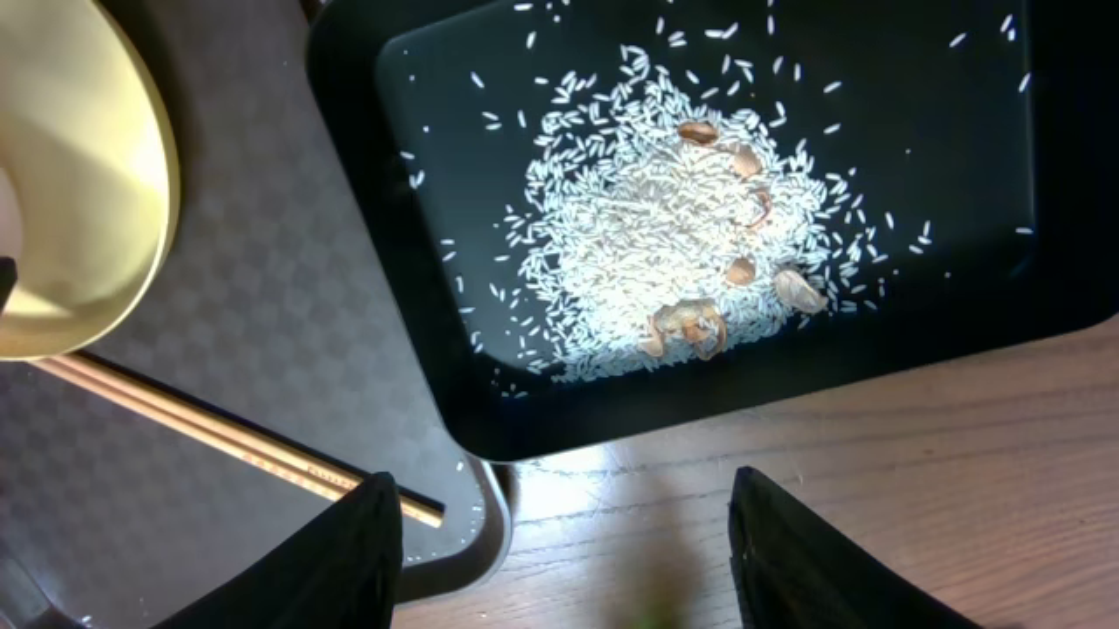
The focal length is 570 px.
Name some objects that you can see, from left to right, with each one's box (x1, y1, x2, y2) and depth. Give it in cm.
- yellow bowl: [0, 0, 178, 360], 24.7 cm
- gray tray: [0, 0, 511, 627], 26.7 cm
- wooden chopstick: [31, 355, 442, 528], 29.3 cm
- black baking tray: [306, 0, 1119, 461], 22.7 cm
- brown nut: [678, 122, 719, 147], 23.0 cm
- brown nut: [726, 257, 757, 287], 24.0 cm
- brown nut: [731, 145, 762, 180], 23.2 cm
- brown nut: [775, 269, 827, 314], 24.8 cm

